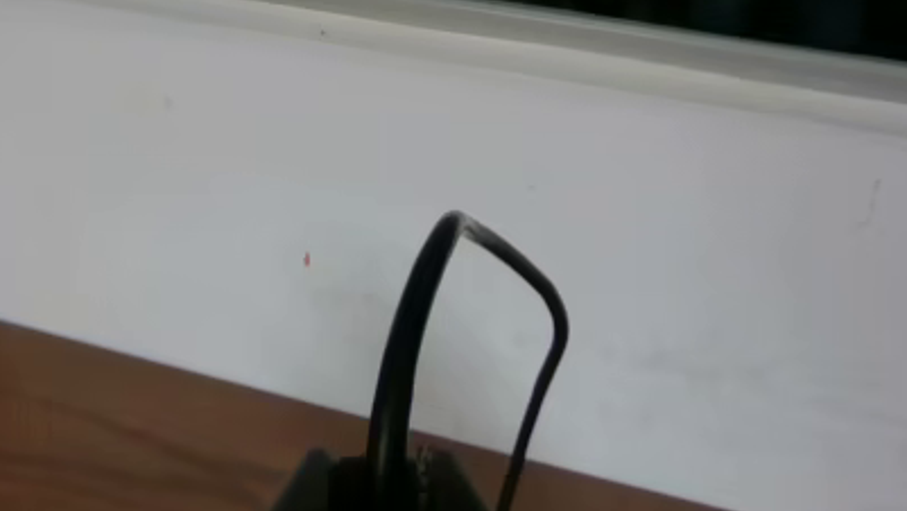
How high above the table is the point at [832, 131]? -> 13.8in
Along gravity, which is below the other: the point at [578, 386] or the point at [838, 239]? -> The point at [578, 386]
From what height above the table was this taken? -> 21.4in
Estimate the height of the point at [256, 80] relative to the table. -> 12.5in
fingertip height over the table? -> 18.1in
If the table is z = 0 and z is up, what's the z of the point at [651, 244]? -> 9.8in
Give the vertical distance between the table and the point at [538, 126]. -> 12.6in
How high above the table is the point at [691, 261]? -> 9.5in
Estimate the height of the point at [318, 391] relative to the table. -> 0.6in
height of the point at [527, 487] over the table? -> 0.0in
